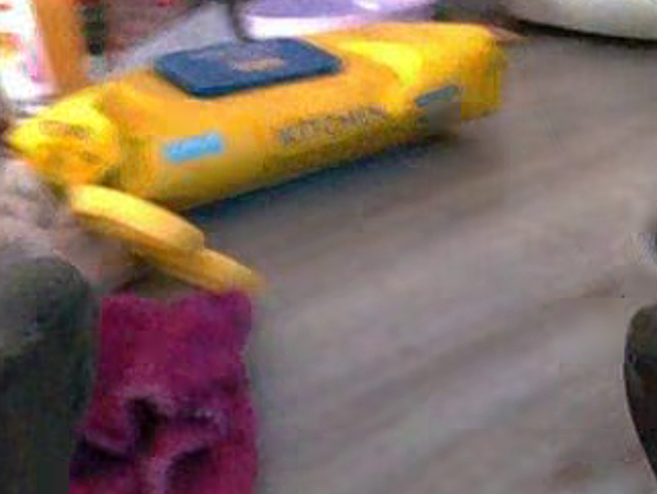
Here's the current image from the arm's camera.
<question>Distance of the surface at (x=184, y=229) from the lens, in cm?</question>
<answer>27.3 cm.</answer>
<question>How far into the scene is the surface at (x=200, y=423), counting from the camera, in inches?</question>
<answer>8.9 in.</answer>
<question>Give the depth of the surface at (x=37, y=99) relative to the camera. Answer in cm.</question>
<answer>47.8 cm.</answer>
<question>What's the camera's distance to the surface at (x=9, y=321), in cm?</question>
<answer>7.7 cm.</answer>
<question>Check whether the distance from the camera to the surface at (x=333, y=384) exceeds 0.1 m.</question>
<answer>Yes.</answer>
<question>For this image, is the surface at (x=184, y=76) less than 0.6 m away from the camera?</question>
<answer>Yes.</answer>
